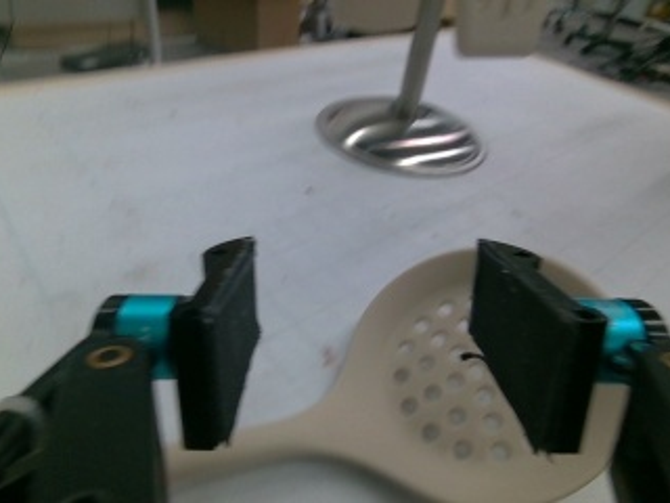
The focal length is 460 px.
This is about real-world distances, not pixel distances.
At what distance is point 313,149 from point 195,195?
0.109 m

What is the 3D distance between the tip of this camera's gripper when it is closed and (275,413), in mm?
95

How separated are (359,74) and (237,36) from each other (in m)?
2.027

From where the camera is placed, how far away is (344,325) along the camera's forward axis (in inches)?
8.81

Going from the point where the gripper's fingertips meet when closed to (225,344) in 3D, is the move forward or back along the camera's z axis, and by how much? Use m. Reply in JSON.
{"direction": "back", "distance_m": 0.035}

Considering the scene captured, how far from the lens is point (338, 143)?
0.365 meters

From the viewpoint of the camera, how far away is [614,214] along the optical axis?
339 mm

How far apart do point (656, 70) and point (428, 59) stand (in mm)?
3381

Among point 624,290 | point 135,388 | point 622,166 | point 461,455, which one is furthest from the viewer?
point 622,166

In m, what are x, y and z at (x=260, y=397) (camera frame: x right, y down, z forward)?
(-0.031, 0.060, 0.188)

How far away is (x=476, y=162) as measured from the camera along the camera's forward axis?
0.370m

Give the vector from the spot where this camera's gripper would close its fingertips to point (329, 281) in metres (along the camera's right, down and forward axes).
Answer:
(-0.009, 0.009, 0.132)

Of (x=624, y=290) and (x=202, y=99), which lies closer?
(x=624, y=290)

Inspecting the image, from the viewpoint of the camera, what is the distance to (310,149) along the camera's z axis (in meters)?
0.359

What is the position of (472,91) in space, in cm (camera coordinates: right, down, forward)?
(15.3, -17.9, 51.0)

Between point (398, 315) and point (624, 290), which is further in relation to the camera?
point (624, 290)

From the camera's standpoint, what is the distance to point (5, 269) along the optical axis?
223mm

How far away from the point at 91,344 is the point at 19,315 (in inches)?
6.75

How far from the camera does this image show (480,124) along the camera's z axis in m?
0.440

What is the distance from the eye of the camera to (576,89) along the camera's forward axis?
56.4 cm

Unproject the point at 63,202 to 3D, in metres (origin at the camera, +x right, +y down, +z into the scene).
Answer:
(-0.165, -0.030, 0.269)

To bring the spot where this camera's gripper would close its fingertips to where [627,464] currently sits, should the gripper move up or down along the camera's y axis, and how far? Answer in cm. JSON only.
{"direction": "down", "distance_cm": 2.4}

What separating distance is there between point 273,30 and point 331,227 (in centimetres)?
222.8

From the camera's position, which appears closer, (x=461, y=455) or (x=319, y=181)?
(x=461, y=455)

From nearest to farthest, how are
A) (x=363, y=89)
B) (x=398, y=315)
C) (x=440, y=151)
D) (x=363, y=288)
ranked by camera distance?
1. (x=398, y=315)
2. (x=363, y=288)
3. (x=440, y=151)
4. (x=363, y=89)

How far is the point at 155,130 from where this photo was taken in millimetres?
352

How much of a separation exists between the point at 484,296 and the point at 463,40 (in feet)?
0.789
